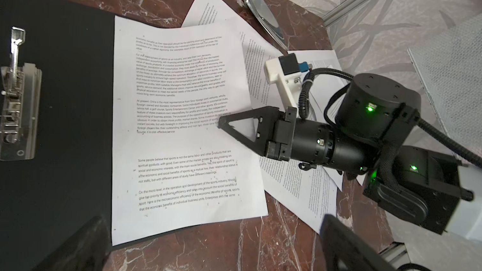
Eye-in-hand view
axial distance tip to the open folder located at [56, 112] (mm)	169
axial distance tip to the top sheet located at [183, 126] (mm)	234
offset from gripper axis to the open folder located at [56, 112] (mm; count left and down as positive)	(185, 37)
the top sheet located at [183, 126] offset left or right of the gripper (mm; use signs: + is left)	44
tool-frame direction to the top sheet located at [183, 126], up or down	down
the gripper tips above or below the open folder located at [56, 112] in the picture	below
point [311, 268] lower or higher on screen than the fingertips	lower
